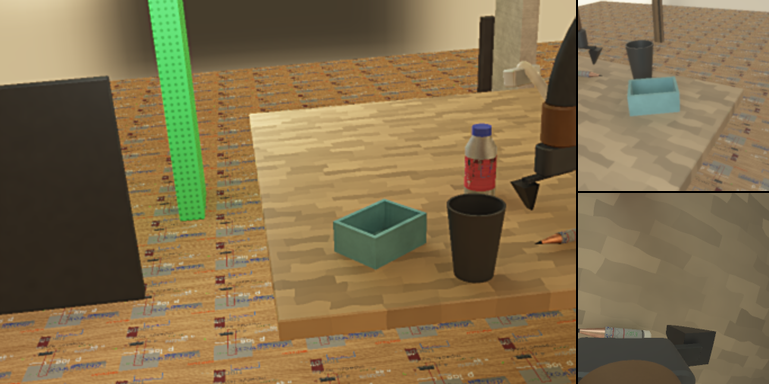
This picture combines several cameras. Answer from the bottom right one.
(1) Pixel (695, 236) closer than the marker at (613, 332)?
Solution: no
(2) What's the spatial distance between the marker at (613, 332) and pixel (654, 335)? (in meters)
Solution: Around 0.054 meters, point to point.
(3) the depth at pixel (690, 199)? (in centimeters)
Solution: The camera is 21.1 centimeters from pixel (690, 199).
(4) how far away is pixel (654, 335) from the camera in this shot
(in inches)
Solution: Maybe 8.9 inches.
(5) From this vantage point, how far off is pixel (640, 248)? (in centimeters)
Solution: Somewhere near 20.0 centimeters.
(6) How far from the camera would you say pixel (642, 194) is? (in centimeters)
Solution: About 19.0 centimeters from the camera.
